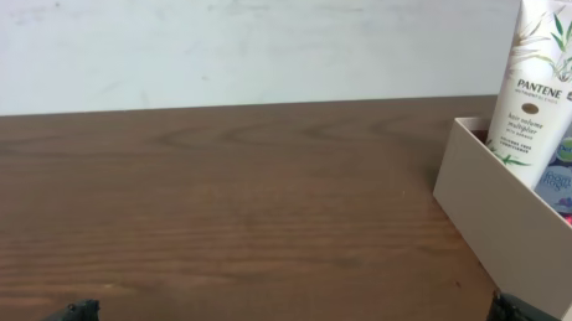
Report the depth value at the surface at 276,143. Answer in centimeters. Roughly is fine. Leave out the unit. 52
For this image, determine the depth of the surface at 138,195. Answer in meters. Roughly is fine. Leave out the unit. 0.41
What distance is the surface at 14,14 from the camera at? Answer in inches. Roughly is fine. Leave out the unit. 20
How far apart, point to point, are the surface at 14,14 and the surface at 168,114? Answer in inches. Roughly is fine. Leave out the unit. 9
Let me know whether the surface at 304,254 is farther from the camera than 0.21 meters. Yes
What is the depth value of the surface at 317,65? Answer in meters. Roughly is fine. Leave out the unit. 0.61
